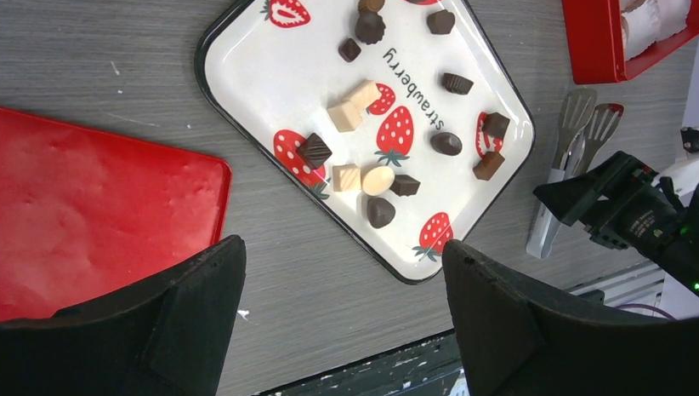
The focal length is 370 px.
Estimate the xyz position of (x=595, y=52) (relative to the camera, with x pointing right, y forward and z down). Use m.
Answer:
(0.314, 0.466, -0.186)

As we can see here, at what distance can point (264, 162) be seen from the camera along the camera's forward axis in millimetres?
348

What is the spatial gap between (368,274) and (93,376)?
1.236 ft

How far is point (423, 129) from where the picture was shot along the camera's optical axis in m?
0.413

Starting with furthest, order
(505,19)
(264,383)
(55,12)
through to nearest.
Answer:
(505,19), (264,383), (55,12)

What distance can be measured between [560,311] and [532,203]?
503mm

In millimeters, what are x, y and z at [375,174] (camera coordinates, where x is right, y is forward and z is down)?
(27, 382, -25)

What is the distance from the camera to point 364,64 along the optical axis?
1.205 feet

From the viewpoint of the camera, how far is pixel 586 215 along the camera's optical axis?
435 mm

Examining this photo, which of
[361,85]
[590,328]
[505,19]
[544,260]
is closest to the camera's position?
[590,328]

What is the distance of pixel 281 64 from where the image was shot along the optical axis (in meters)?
0.333

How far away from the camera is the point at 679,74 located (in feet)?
2.017

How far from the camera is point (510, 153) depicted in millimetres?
473

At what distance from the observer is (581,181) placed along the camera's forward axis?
0.436 meters

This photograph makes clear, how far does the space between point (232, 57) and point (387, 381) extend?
420 mm

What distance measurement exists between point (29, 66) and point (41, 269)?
0.506ft

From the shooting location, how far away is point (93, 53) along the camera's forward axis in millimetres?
275

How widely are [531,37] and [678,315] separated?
2.199 ft

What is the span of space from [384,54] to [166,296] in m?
0.344

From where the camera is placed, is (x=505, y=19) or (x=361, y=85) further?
(x=505, y=19)

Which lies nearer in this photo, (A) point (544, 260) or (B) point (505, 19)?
(B) point (505, 19)

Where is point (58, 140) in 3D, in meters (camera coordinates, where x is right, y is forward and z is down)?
(-0.222, 0.276, -0.044)
